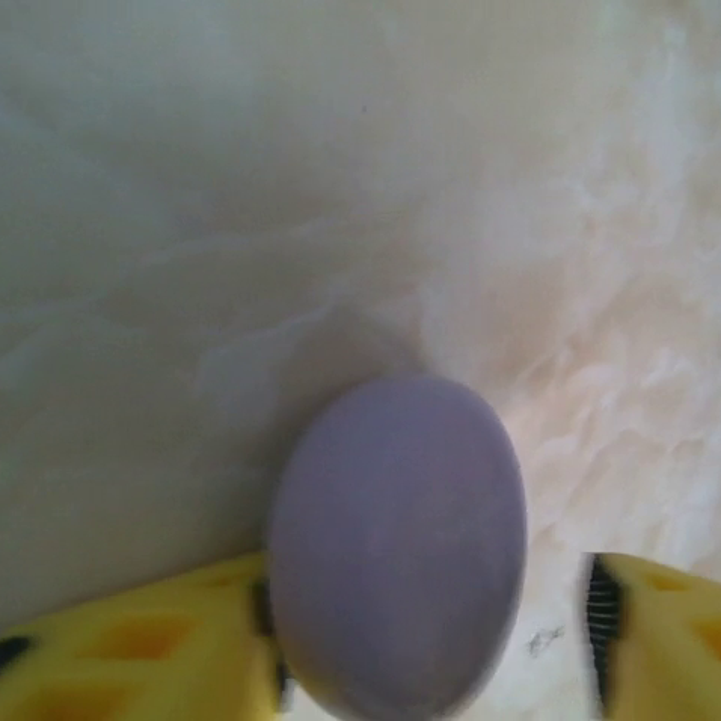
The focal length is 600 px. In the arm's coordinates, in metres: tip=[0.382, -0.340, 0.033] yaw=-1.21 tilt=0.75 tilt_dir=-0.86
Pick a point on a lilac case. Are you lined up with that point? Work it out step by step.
Lilac case: pixel (397, 540)
Going straight down, the gripper lands at: (439, 580)
Offset right in the picture ≈ -0.015 m
Offset up in the picture ≈ 0.016 m
Picture right, in the arm's axes = (cos(yaw), sin(yaw)) = (cos(-1.21), sin(-1.21)) = (0.353, -0.936)
Picture up, in the arm's axes = (-sin(yaw), cos(yaw)) = (0.936, 0.353)
Move = offset right × picture right + offset up × picture up = -0.015 × (0.353, -0.936) + 0.016 × (0.936, 0.353) = (0.010, 0.020) m
Target = tip + move = (0.382, -0.340) + (0.010, 0.020) = (0.392, -0.320) m
Distance to move = √(0.010² + 0.020²) = 0.022 m
Lined up (within 0.02 m)? 0.022 ≥ 0.02, so no
